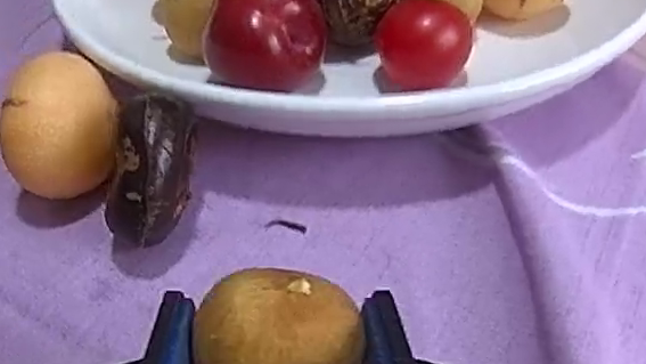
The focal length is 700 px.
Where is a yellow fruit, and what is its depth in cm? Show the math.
Pixel: (58, 127)
Edge pixels: (55, 201), (60, 50)
Apparent size = sqrt((60 - 55)**2 + (201 - 50)**2) = 151 px
Actual size ~ 4.7 cm
Depth = focal length * actual size / apparent size = 700 * 4.7 / 151 = 21.8 cm
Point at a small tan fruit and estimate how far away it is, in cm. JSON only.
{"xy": [276, 342], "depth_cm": 10.7}
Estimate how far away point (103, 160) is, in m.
0.213
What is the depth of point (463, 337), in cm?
17.3
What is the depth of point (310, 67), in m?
0.226
